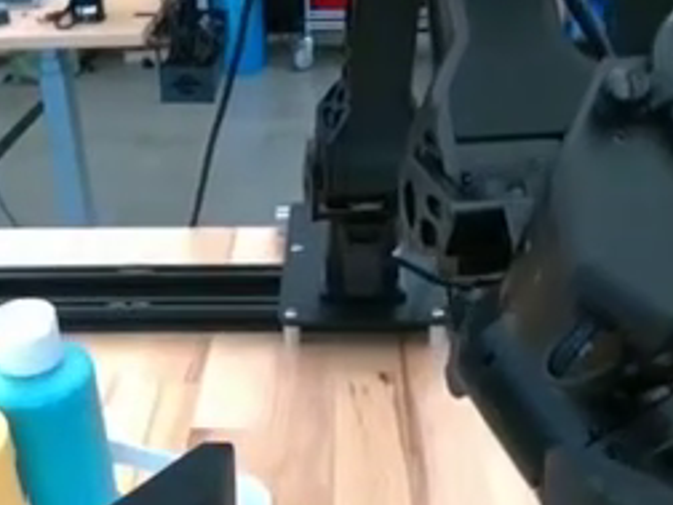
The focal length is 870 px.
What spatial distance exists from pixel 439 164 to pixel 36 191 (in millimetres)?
2994

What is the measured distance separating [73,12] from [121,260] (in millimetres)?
1372

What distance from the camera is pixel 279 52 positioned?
4541 mm

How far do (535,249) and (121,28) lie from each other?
1.825 meters

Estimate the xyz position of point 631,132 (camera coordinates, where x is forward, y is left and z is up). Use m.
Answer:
(0.216, -0.072, 0.029)

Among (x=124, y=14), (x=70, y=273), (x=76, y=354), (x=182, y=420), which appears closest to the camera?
(x=76, y=354)

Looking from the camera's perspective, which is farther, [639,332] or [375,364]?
[375,364]

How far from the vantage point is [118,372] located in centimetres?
60.5

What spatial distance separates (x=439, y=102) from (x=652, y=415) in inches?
4.97

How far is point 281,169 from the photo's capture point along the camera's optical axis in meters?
3.244

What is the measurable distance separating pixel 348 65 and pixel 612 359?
36.5cm

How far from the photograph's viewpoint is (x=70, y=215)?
95.28 inches

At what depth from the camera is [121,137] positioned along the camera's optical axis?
3526 millimetres

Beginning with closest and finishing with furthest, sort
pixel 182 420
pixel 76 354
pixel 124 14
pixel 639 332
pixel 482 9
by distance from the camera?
pixel 639 332, pixel 482 9, pixel 76 354, pixel 182 420, pixel 124 14

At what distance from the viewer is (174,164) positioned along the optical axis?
326.4cm

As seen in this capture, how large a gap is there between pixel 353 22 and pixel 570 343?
0.347m

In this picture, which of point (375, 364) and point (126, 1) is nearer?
point (375, 364)

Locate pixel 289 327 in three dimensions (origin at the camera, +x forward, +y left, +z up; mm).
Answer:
(633, 35, -56)

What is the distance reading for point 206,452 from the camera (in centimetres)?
10.0

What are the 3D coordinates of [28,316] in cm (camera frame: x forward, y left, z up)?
(35.6, 12.9, -2.7)

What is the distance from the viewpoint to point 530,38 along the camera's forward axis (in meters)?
0.311

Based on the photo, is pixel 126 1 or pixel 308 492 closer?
pixel 308 492

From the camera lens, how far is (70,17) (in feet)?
6.369
